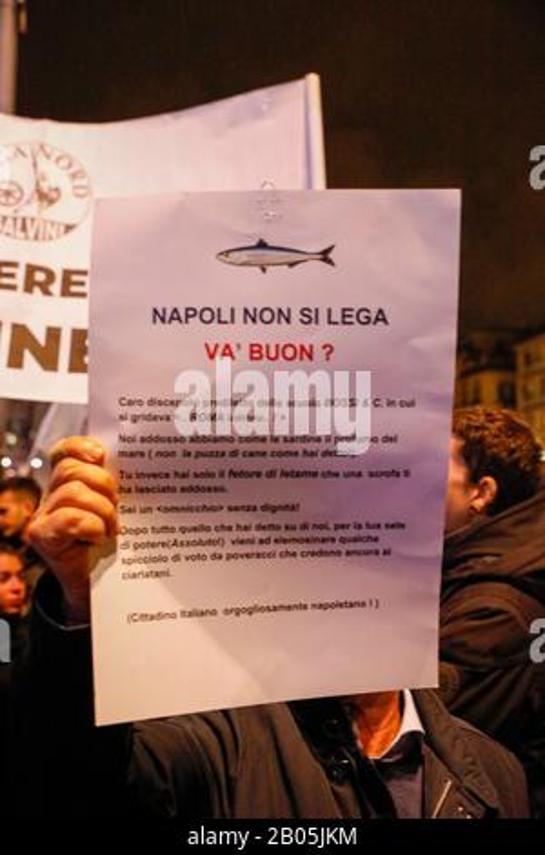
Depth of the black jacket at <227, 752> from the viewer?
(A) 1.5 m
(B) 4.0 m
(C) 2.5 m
(A)
